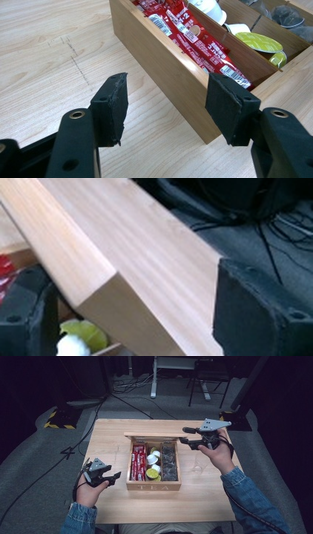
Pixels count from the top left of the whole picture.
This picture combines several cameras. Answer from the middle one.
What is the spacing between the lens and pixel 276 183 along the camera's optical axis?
164.8 cm

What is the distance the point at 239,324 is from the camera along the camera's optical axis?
3.60 inches

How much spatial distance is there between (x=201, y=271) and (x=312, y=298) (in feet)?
3.991

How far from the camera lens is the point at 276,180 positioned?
1.636m

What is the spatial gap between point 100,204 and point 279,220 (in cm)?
159.9

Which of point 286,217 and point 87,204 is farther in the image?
point 286,217

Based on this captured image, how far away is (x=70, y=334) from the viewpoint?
0.299 m

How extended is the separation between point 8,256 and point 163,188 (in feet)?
4.955

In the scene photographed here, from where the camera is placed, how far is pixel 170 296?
44.6cm

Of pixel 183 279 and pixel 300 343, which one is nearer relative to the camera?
pixel 300 343

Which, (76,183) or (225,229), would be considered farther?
(225,229)

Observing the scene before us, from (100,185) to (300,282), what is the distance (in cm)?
127.1

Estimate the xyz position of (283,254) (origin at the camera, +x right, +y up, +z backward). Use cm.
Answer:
(58.5, 5.8, -174.4)

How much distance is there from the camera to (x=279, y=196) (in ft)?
5.799

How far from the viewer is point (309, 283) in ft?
5.337

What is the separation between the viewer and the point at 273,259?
5.559ft

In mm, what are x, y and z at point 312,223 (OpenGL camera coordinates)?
(827, 232, -2016)
